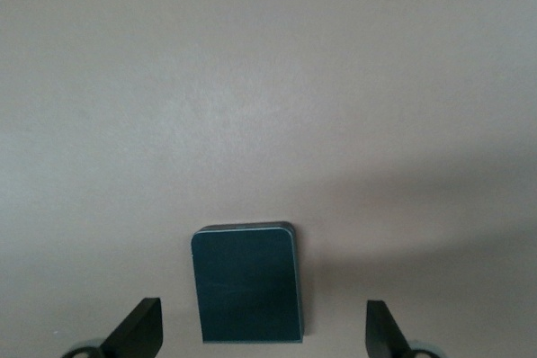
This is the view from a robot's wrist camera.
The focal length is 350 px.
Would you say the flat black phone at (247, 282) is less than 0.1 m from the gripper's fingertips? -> Yes.
